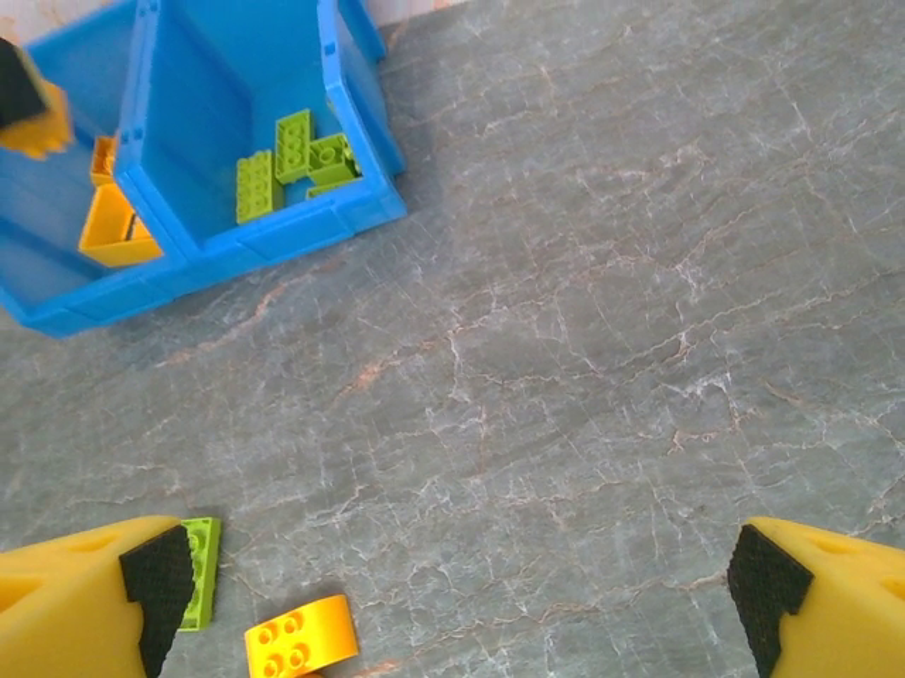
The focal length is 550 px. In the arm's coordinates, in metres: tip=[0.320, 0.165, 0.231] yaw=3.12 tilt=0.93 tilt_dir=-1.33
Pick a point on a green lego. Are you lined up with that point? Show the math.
Green lego: at (202, 528)
Where the gripper would land if it went straight down: (600, 571)
Error right in the picture ~ -0.242 m
Error up in the picture ~ 0.027 m
Picture right, in the arm's axes = (cos(yaw), sin(yaw)) = (cos(3.12), sin(3.12)) = (-1.000, 0.022)
Picture up, in the arm's axes = (-sin(yaw), cos(yaw)) = (-0.022, -1.000)
Move = error right * picture right + error up * picture up = -0.242 * (-1.000, 0.022) + 0.027 * (-0.022, -1.000) = (0.241, -0.032) m
Goal = tip + move = (0.320, 0.165) + (0.241, -0.032) = (0.561, 0.133) m
Distance to move = sqrt(0.241**2 + (-0.032)**2) = 0.243 m
Lined up (within 0.02 m)? 0.243 >= 0.02, so no
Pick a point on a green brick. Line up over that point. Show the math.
Green brick: at (293, 127)
Where the gripper would land if it went straight down: (600, 571)
Error right in the picture ~ -0.210 m
Error up in the picture ~ 0.343 m
Picture right, in the arm's axes = (cos(yaw), sin(yaw)) = (cos(3.12), sin(3.12)) = (-1.000, 0.022)
Picture up, in the arm's axes = (-sin(yaw), cos(yaw)) = (-0.022, -1.000)
Move = error right * picture right + error up * picture up = -0.210 * (-1.000, 0.022) + 0.343 * (-0.022, -1.000) = (0.202, -0.348) m
Goal = tip + move = (0.320, 0.165) + (0.202, -0.348) = (0.522, -0.183) m
Distance to move = sqrt(0.202**2 + (-0.348)**2) = 0.402 m
Lined up before the move (within 0.02 m)? 0.402 >= 0.02, so no
